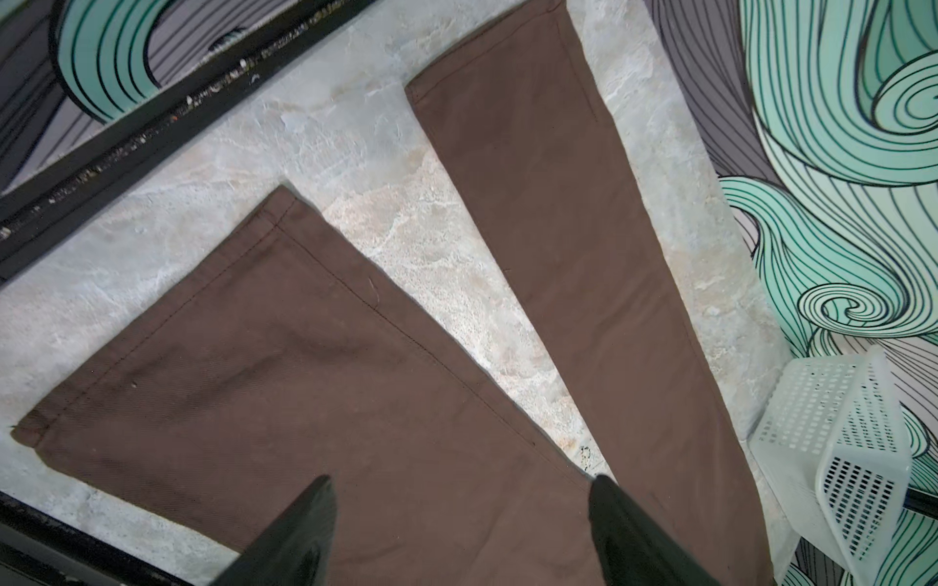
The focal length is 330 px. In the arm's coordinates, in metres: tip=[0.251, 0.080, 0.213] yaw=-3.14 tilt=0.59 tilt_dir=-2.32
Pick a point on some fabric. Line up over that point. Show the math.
Fabric: at (513, 115)
Going straight down, the gripper lands at: (357, 354)
Offset right in the image: about 0.154 m
Offset up in the image: about 0.217 m
Image right, in the arm's axes = (cos(yaw), sin(yaw)) = (cos(-3.14), sin(-3.14)) = (-1.000, -0.002)
Image up, in the arm's axes = (-sin(yaw), cos(yaw)) = (0.002, -1.000)
Move = offset right * image right + offset up * image up = 0.154 * (-1.000, -0.002) + 0.217 * (0.002, -1.000) = (-0.154, -0.217) m
Target = tip + move = (0.251, 0.080) + (-0.154, -0.217) = (0.097, -0.137) m
Length of the move = sqrt((-0.154)^2 + (-0.217)^2) = 0.266 m
Lined up to begin with (within 0.02 m)? 0.266 >= 0.02, so no
